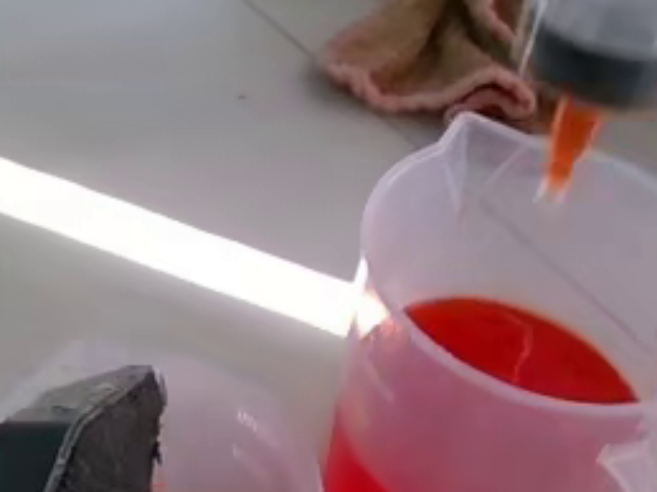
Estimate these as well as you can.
Question: How far away does the spot at column 21, row 161 sit from the point where this was shot?
Answer: Looks like 389 mm.

Question: Tell me the distance between the camera and the spot at column 500, row 300.
Answer: 294 mm, roughly.

Question: From this vantage point, how far off is the spot at column 333, row 95?
Answer: 458 mm, roughly.

Question: I'm trying to figure out if the spot at column 564, row 82 or the spot at column 495, row 249 is closer to the camera. Which?
Answer: The spot at column 564, row 82, I think.

Question: Can you measure the spot at column 21, row 161 to the spot at column 564, row 82?
Answer: Roughly 242 mm in a straight line.

Question: What is the depth value of the spot at column 176, row 277?
Answer: The depth is 356 mm.

Question: Guess how far the spot at column 572, row 11 is from the lens.
Answer: 206 mm or so.

